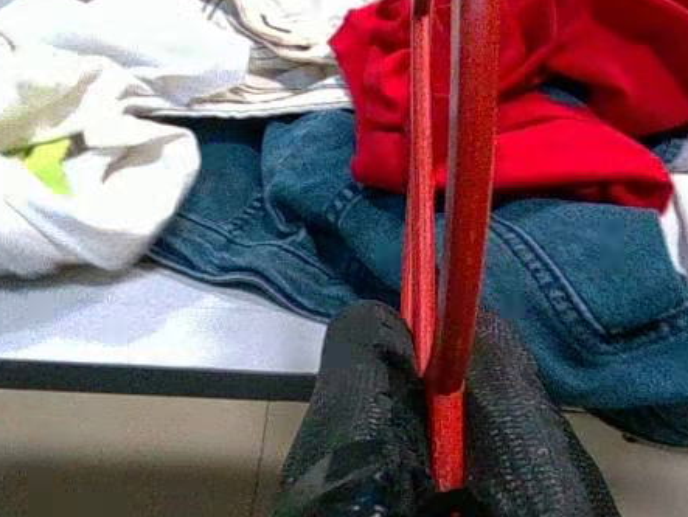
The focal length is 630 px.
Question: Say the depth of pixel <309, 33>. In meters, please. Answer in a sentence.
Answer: From where the picture was taken, pixel <309, 33> is about 0.441 m away.

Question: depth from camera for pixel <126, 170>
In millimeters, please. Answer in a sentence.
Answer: The depth of pixel <126, 170> is 305 mm.

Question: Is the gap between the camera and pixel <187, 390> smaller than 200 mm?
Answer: No.

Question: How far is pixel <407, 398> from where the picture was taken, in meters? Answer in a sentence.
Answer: Looking through the camera, pixel <407, 398> is about 0.064 m away.

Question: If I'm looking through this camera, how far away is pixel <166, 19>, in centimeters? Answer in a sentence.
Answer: The depth of pixel <166, 19> is 38.2 cm.

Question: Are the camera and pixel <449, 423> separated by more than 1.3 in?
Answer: Yes.

